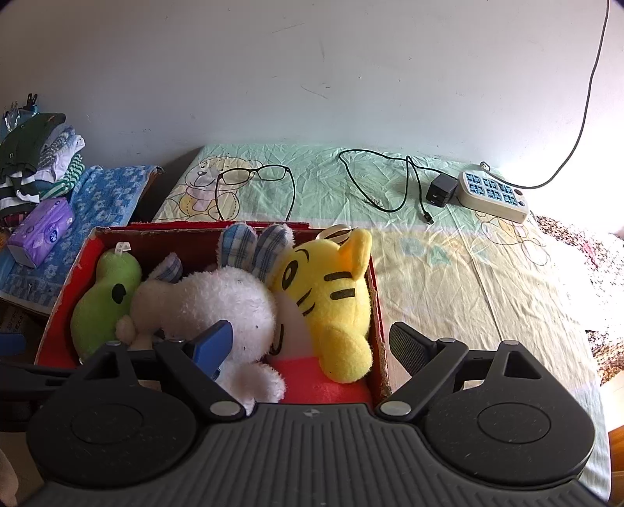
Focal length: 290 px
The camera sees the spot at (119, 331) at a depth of 196mm.
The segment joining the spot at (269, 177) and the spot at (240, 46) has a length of 291mm.
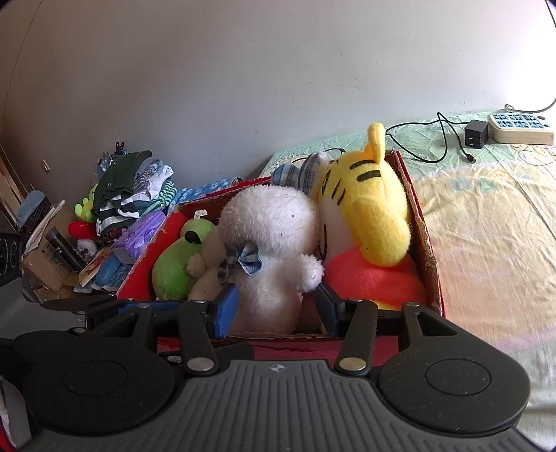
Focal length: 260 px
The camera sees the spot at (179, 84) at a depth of 656mm.
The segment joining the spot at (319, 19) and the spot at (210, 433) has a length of 678mm.
